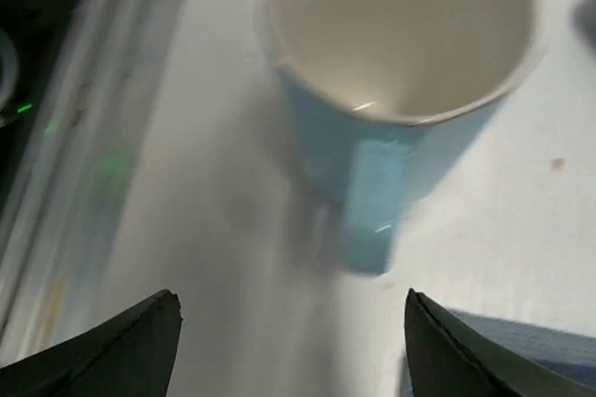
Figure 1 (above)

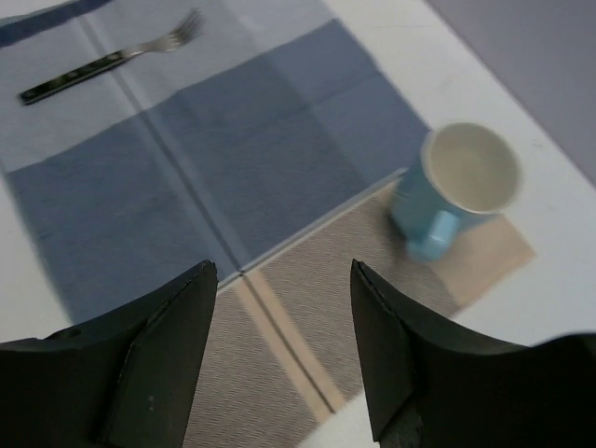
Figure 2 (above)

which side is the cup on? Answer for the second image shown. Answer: Right.
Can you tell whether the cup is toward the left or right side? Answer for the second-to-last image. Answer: Right.
